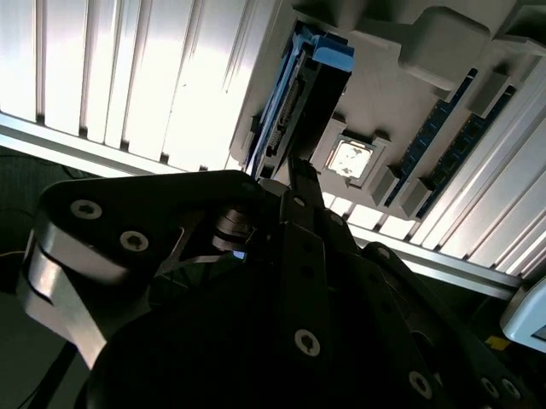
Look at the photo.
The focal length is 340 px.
Relative to the surface at [505, 48], how far back does the surface at [148, 171] sit?
A. 2 in
B. 3 in
C. 5 in

B. 3 in

I'm wondering how far the surface at [320, 245] is from the surface at [505, 48].
A. 6 in
B. 11 in

B. 11 in

Out of the surface at [473, 126] and the surface at [320, 245], which is closer in?
A. the surface at [473, 126]
B. the surface at [320, 245]

B. the surface at [320, 245]

Find out if the surface at [239, 43] is farther than 20 in from the camera
A. No
B. Yes

A. No

Let me know the depth of the surface at [316, 274].
A. 6 in
B. 3 in
C. 2 in
D. 11 in

B. 3 in

How far away from the viewer does the surface at [508, 327] sit?
A. 38 in
B. 25 in
C. 11 in
D. 16 in

D. 16 in

